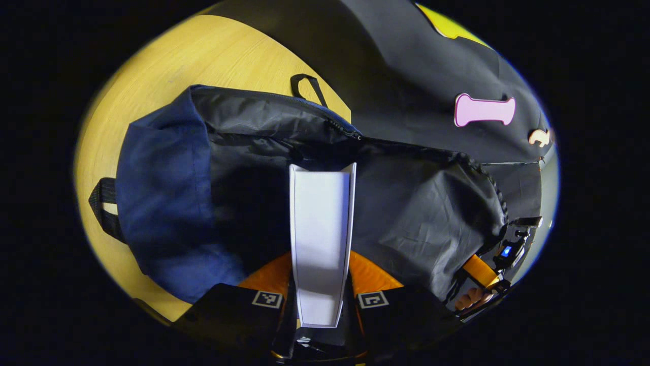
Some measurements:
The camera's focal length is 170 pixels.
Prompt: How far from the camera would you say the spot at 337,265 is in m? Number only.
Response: 0.098

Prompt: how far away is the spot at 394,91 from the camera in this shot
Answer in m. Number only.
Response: 0.327

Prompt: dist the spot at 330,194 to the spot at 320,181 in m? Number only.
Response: 0.011

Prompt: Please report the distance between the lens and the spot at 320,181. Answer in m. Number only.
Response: 0.097

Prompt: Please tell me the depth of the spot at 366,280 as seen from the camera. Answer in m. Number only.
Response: 0.087

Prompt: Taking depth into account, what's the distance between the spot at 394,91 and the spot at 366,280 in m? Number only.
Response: 0.453

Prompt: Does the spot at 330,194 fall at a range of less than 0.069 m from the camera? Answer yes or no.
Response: No.

